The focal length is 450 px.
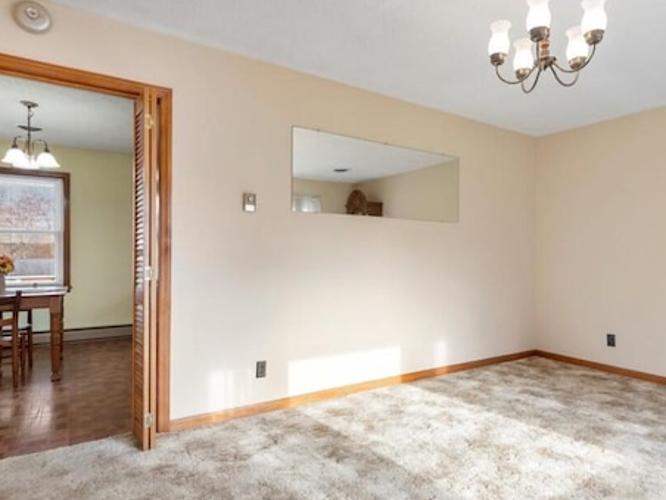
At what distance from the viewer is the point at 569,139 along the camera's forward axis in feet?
15.2

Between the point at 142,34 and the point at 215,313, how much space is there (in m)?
1.79

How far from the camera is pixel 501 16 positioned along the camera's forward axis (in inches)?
101

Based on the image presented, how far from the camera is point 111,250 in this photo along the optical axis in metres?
6.25

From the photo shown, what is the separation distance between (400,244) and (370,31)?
5.83ft

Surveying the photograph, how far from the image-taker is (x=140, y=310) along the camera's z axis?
274cm

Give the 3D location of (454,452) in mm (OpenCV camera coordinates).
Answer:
(702, 1158, 2511)

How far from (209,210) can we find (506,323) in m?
3.30

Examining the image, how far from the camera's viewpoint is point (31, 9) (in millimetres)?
2492

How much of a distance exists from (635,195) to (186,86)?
396 centimetres

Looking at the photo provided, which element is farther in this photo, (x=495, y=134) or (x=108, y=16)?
(x=495, y=134)

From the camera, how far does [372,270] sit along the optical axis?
3777 millimetres

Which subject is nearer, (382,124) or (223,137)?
(223,137)

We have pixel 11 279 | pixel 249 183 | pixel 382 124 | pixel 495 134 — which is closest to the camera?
pixel 249 183

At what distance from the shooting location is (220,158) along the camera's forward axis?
10.1 ft

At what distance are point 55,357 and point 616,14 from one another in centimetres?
500

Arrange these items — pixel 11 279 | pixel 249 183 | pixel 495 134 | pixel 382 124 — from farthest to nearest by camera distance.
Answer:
pixel 11 279, pixel 495 134, pixel 382 124, pixel 249 183

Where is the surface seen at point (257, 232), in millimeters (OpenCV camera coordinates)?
(-529, -123, 3222)

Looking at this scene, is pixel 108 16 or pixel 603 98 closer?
pixel 108 16

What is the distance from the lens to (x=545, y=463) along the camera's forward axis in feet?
7.70

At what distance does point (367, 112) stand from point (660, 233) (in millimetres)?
2824

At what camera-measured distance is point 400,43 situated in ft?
9.52

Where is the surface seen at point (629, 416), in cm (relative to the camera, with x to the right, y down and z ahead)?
(210, 117, 303)
